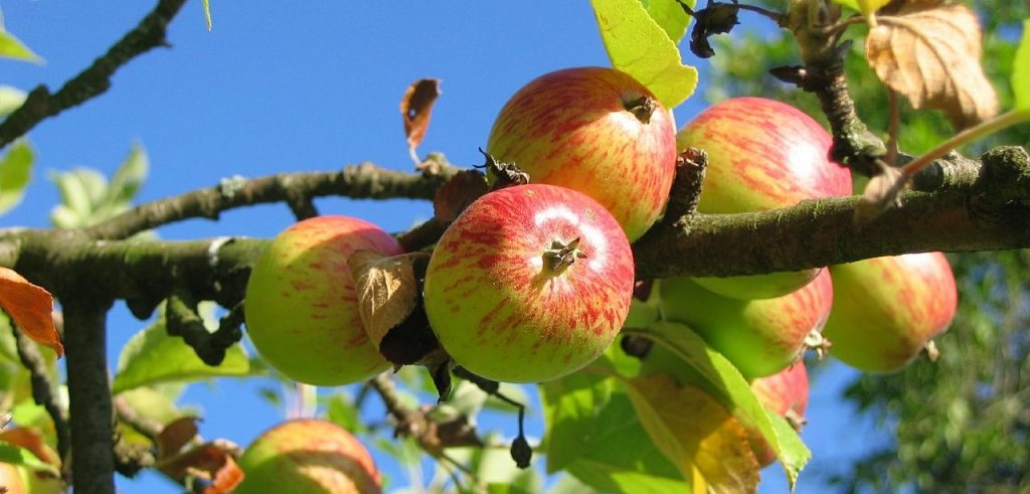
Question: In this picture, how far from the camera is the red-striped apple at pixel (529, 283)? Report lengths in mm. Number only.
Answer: 472

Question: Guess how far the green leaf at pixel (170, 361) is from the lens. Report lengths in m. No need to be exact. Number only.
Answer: 0.75

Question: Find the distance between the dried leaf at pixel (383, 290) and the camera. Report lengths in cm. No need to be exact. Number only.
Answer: 50

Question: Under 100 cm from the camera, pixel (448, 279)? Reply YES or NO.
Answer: YES

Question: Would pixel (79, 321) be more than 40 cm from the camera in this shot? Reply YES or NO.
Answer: YES

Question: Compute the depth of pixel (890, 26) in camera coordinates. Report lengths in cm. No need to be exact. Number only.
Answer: 45

